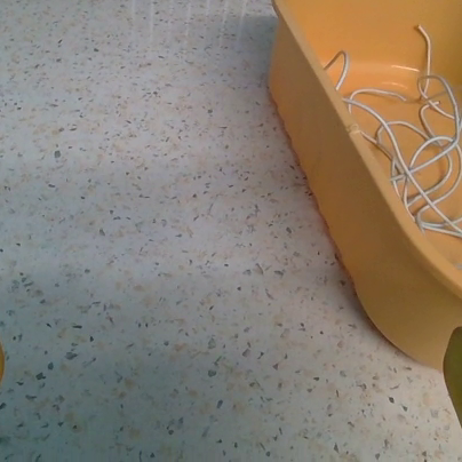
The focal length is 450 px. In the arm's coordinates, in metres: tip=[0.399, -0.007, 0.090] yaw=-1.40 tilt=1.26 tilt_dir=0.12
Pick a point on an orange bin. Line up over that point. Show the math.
Orange bin: at (387, 279)
Where the gripper would land: (186, 453)
Offset right in the image ≈ 0.068 m
Offset up in the image ≈ 0.050 m
Image right, in the arm's axes = (cos(yaw), sin(yaw)) = (cos(-1.40), sin(-1.40)) = (0.170, -0.985)
Image up, in the arm's axes = (-sin(yaw), cos(yaw)) = (0.985, 0.170)
Move = offset right * image right + offset up * image up = 0.068 * (0.170, -0.985) + 0.050 * (0.985, 0.170) = (0.061, -0.058) m
Target = tip + move = (0.399, -0.007) + (0.061, -0.058) = (0.460, -0.065) m
Length of the move = sqrt(0.061^2 + (-0.058)^2) = 0.084 m
Already lined up (within 0.02 m)? 0.084 >= 0.02, so no
